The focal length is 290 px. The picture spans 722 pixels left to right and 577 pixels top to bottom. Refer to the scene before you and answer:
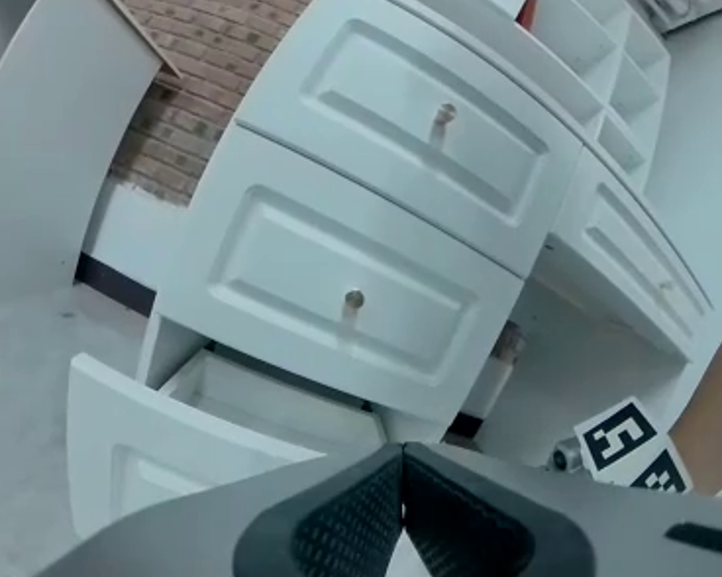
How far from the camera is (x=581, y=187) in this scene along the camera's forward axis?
0.328m

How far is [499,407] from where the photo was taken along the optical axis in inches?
40.54

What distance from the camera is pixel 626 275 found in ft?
1.189

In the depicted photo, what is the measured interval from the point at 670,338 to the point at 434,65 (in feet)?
2.154

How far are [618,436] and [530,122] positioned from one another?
35.6 cm

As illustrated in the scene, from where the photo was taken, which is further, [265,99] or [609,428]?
[265,99]

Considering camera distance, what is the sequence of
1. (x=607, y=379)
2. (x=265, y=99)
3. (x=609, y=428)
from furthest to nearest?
(x=607, y=379) → (x=265, y=99) → (x=609, y=428)

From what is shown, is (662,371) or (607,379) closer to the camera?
(662,371)

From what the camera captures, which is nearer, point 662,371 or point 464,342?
point 464,342

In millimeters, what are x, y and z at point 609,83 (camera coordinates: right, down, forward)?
(794, -706, 675)

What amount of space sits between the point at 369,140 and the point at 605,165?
0.343 meters

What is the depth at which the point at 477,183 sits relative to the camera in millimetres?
313

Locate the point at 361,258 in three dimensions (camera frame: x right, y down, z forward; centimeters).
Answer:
(0.1, -3.3, 31.6)

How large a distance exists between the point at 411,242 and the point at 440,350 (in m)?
0.136

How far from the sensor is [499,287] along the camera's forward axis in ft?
1.105

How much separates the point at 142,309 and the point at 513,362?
1323 mm

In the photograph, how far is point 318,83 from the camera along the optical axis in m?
0.279

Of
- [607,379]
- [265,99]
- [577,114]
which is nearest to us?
[265,99]

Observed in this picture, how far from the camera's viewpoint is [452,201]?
31.3cm

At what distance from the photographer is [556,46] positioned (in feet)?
2.678

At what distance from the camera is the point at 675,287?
384 millimetres

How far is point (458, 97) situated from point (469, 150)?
0.064 metres

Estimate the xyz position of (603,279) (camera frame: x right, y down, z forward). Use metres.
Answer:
(0.370, -0.018, 0.368)
